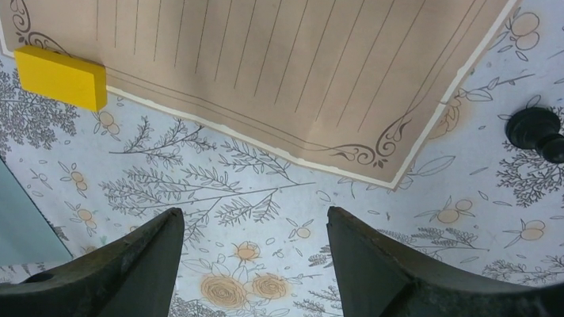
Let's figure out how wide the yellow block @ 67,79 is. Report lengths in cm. Best guess: 2.6 centimetres.
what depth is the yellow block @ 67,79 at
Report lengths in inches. That's 7.7 inches.
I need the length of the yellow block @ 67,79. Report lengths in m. Estimated 0.052 metres.
